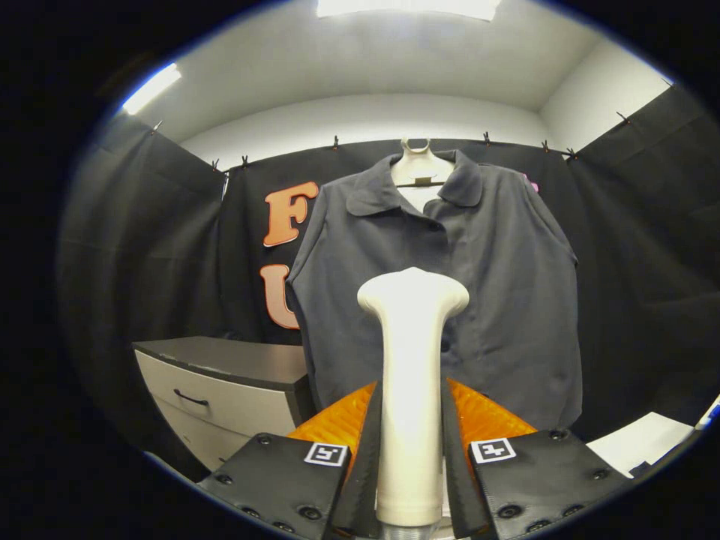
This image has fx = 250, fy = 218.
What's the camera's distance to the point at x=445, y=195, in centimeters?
36.6

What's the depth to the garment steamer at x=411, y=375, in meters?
0.112

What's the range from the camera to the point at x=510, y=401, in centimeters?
25.4

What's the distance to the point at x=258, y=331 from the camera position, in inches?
43.5

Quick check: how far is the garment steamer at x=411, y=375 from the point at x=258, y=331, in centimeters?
116.2

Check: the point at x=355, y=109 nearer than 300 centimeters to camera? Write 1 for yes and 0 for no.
1

